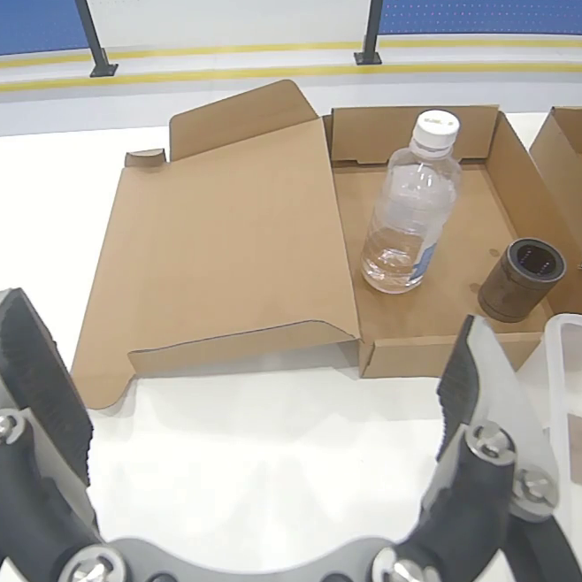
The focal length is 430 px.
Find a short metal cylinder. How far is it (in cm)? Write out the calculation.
Location: (530, 265)
Edge pixels: (498, 260), (541, 299)
Apparent size = √((541 - 498)² + (299 - 260)²) = 58 px
True size ≈ 5.1 cm
Distance from the camera = focal length · true size / apparent size = 430 · 5.1 / 58 = 37.8 cm
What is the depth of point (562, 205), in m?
0.48
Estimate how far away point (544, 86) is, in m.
2.03
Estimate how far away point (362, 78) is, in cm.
213.9
